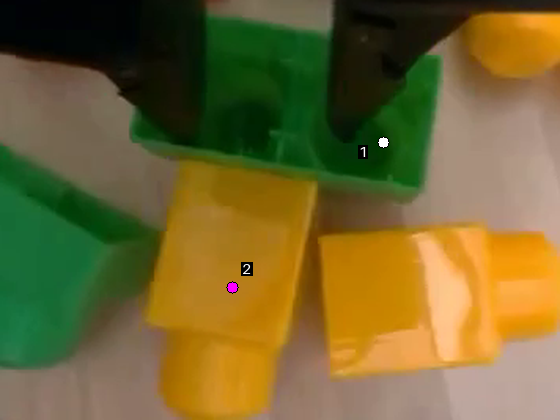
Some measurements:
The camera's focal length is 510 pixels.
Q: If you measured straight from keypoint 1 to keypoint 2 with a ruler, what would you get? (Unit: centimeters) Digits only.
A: 4.6
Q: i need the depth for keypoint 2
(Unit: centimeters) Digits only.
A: 11.4
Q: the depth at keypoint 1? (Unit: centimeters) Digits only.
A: 11.0
